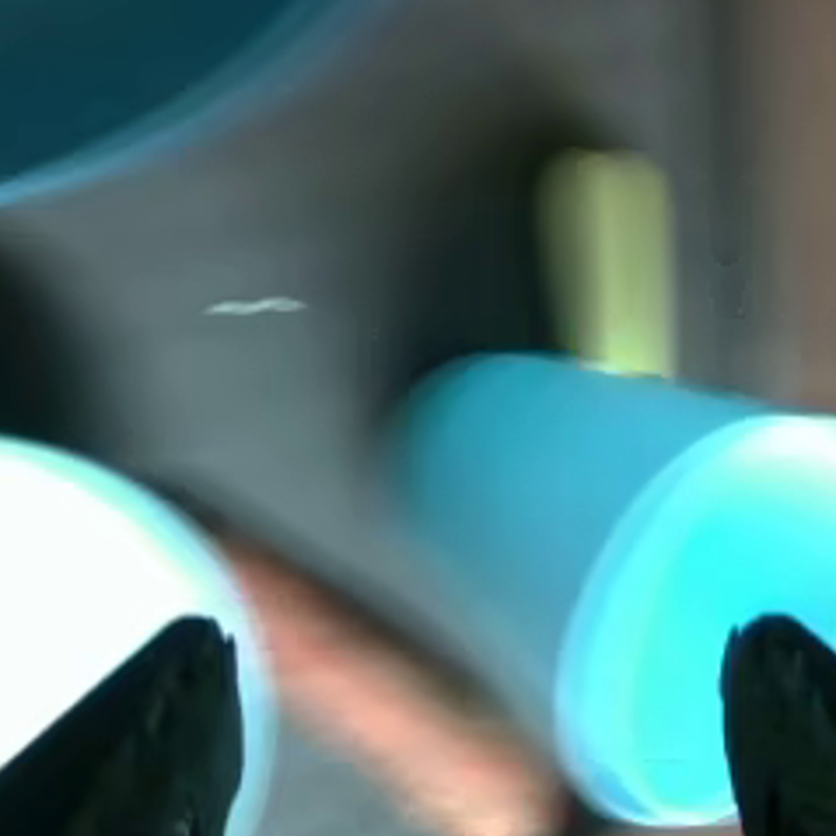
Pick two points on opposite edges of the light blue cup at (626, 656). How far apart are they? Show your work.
True size ~ 7.2 cm
Endpoints: (595, 803), (684, 389)
Size in the image = sqrt((684 - 595)**2 + (803 - 389)**2) = 423 px
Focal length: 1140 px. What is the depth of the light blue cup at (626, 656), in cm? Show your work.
Depth = focal length * true size / size in the image = 1140 * 7.2 / 423 = 19.4 cm
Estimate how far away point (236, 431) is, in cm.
23.1
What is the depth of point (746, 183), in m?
0.301
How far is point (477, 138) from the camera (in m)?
0.247
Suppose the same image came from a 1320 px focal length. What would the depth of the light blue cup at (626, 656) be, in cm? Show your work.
Depth = focal length * true size / size in the image = 1320 * 7.2 / 423 = 22.5 cm
